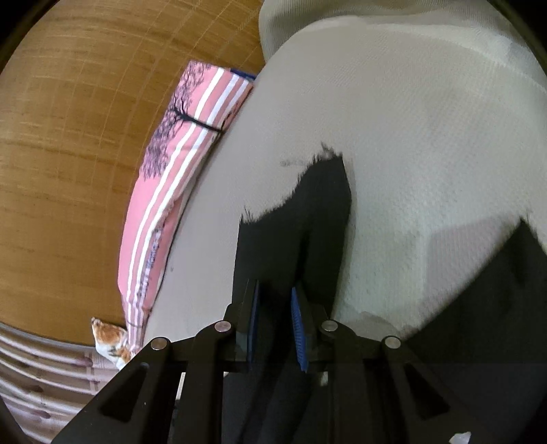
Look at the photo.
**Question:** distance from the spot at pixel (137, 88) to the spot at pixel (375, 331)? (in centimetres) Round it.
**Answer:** 49

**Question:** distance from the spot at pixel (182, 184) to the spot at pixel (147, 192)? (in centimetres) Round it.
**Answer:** 7

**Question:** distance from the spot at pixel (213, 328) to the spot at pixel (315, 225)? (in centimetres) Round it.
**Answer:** 8

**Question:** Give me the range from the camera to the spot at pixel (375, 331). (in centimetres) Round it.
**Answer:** 9

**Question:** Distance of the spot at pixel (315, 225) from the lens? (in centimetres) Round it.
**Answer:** 13

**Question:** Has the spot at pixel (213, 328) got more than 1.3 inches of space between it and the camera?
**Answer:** Yes.

